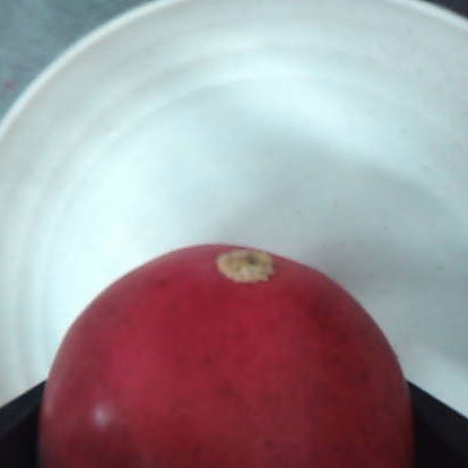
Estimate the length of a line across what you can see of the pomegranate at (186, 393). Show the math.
True size ~ 6.9 cm
Opposite edges: (44, 393), (408, 393)
Size in the image = 408 - 44 = 364 px
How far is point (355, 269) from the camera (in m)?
0.149
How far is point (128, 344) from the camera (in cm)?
9.0
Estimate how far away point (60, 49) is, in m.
0.173
